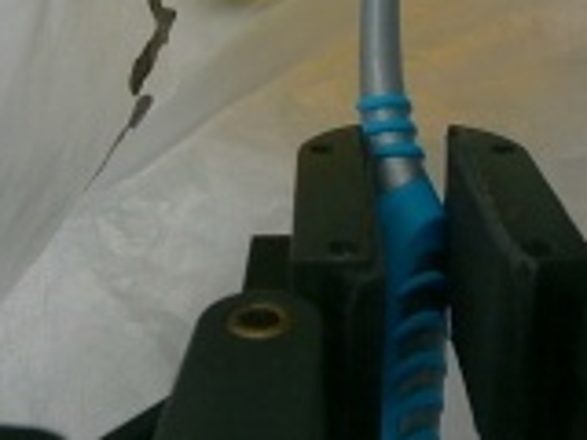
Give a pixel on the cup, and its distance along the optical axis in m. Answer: I don't see the cup anywhere in the frame.
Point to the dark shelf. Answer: I can't tell, because I don't see any dark shelf.
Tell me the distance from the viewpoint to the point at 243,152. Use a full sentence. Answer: Looking through the camera, the point at 243,152 is about 0.209 m away.
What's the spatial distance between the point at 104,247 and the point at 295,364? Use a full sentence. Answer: The point at 295,364 lies at a distance from the point at 104,247 of about 0.142 m.
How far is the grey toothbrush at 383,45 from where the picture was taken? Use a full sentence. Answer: The grey toothbrush at 383,45 is at a depth of 0.097 m.
